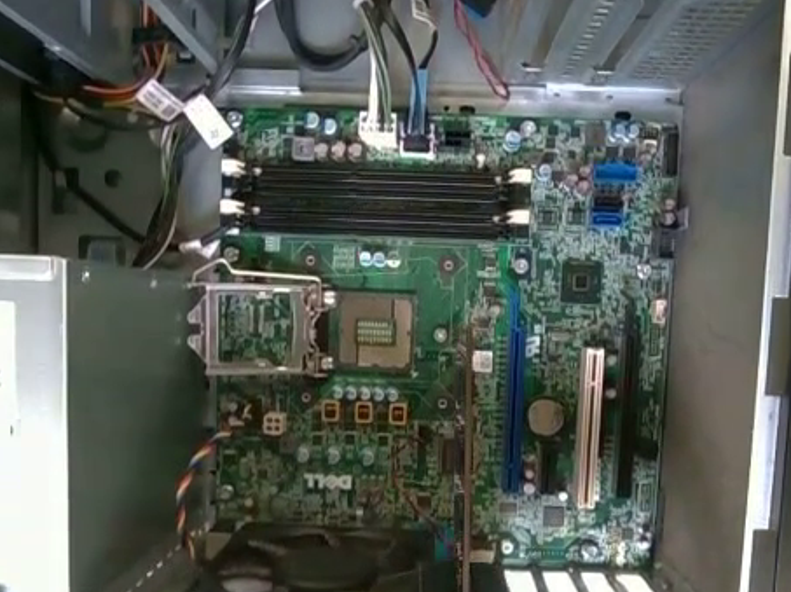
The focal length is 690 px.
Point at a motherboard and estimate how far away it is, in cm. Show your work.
Pixel: (437, 311)
Opposite edges: (205, 318), (665, 346)
Apparent span = sqrt((665 - 205)^2 + (346 - 318)^2) = 461 px
Physical span: about 24.4 cm
Distance = focal length * physical span / apparent span = 690 * 24.4 / 461 = 36.5 cm
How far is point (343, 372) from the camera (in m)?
0.378
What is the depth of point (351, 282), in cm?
37.4
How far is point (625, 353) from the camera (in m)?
0.365
